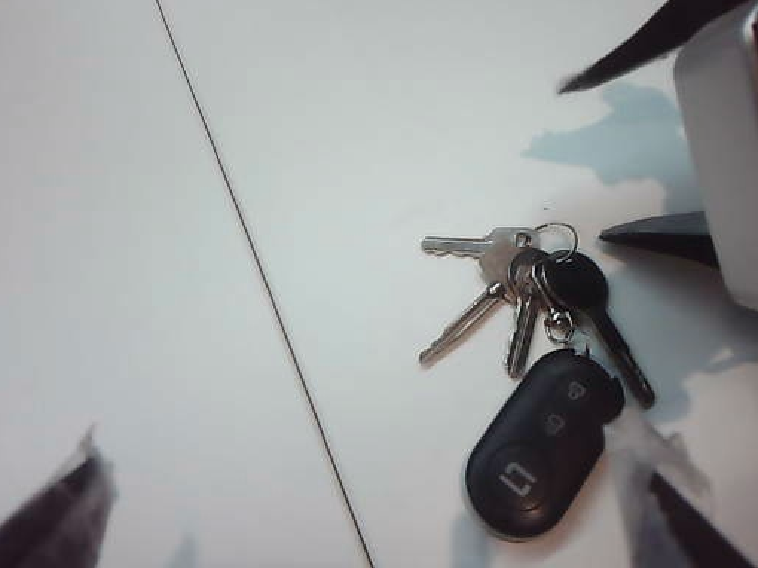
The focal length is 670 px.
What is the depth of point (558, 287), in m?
0.27
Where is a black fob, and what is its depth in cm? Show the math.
Location: (540, 458)
Edge pixels: (488, 528), (597, 363)
Apparent size = sqrt((597 - 488)^2 + (528 - 363)^2) = 198 px
Real size ≈ 6.9 cm
Depth = focal length * real size / apparent size = 670 * 6.9 / 198 = 23.3 cm
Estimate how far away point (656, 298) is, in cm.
27.0
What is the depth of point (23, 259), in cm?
29.6
